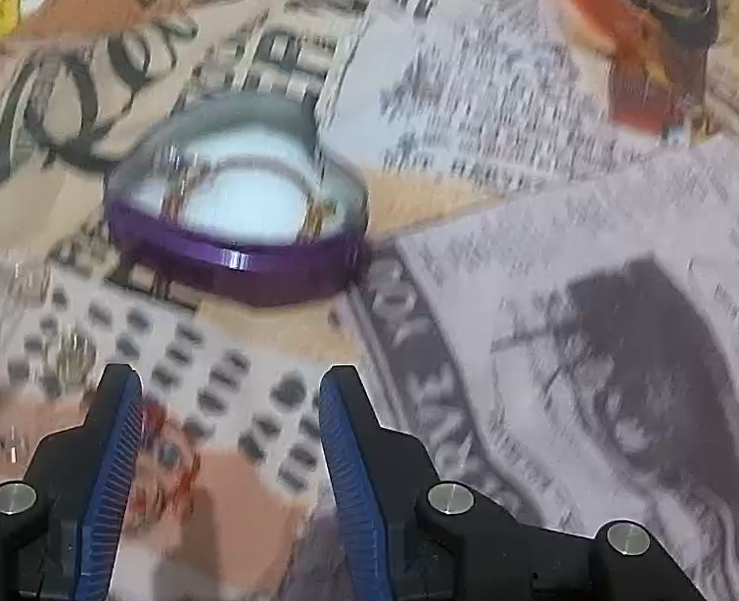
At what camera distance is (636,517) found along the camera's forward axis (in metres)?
0.170

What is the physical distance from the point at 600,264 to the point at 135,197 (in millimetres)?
195

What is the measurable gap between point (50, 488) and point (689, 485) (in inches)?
7.90

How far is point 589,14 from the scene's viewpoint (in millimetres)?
515

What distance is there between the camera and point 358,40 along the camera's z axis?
0.316 metres

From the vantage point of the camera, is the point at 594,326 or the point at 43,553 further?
the point at 594,326

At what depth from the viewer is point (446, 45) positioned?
0.322m

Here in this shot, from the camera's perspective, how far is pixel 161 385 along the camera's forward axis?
0.193 meters

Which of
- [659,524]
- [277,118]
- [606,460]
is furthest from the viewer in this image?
[277,118]

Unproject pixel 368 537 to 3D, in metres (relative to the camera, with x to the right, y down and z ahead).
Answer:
(0.001, 0.034, 0.083)

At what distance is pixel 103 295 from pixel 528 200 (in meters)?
0.189

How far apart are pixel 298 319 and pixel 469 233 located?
8.5 cm

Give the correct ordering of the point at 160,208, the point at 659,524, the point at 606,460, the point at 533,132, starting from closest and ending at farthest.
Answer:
the point at 659,524, the point at 606,460, the point at 160,208, the point at 533,132

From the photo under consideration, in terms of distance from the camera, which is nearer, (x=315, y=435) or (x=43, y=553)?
(x=43, y=553)

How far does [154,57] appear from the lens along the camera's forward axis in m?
0.340

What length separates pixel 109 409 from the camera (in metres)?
0.099

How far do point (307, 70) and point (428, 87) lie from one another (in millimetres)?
66

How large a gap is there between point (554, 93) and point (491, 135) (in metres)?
0.052

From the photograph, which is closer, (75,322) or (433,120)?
(75,322)

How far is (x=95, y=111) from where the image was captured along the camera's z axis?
31.3 centimetres

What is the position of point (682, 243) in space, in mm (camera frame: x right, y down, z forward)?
(150, -22, 258)

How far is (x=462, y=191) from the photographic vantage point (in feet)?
0.899

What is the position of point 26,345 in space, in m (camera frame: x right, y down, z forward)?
(-0.124, 0.019, 0.196)
